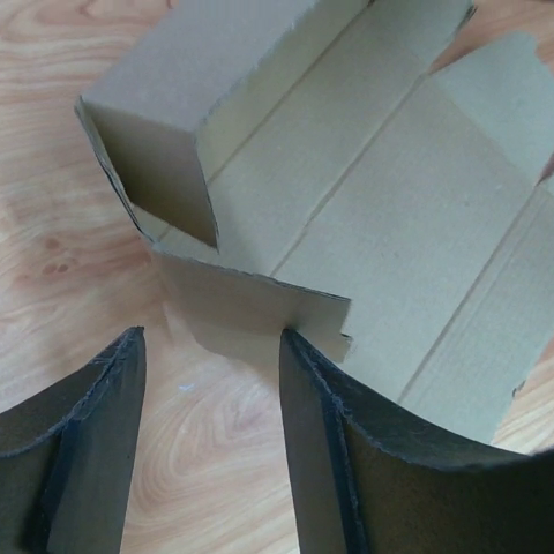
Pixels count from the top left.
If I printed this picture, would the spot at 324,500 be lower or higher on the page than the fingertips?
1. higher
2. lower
2.
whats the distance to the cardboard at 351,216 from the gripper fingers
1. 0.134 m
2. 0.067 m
1.
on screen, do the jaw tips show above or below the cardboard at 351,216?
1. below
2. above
1.
